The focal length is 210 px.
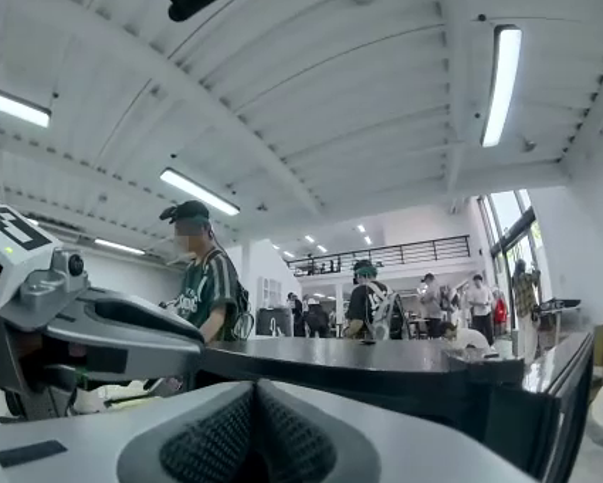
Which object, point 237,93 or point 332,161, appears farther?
point 332,161

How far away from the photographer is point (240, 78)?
1680 millimetres

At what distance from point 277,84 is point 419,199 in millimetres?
2654

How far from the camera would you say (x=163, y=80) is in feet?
4.527

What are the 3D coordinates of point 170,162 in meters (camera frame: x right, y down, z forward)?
(-1.697, -1.124, 2.499)

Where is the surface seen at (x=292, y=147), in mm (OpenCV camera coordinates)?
(-76, -1157, 2583)

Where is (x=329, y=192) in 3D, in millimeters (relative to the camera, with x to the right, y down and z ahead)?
(470, -799, 3565)

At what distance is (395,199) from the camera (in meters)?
3.503

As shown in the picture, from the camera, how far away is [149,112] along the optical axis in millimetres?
1753

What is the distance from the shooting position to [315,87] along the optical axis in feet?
6.110

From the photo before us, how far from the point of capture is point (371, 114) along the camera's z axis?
7.151ft

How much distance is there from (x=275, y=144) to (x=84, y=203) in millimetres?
3836

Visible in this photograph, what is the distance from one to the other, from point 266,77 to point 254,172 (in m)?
1.392

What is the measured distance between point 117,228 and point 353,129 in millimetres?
5055

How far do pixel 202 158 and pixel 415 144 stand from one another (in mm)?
2689

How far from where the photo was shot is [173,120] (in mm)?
1924

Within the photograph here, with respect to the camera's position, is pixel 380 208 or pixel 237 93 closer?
pixel 237 93

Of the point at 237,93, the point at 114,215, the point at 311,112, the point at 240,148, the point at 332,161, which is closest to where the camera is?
the point at 237,93

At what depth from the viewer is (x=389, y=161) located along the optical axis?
113.96 inches

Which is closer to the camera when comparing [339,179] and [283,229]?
[339,179]

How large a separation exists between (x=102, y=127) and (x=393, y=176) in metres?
3.889

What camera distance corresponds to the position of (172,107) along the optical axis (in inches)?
69.99

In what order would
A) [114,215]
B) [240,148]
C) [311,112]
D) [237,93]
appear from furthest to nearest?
1. [114,215]
2. [240,148]
3. [311,112]
4. [237,93]
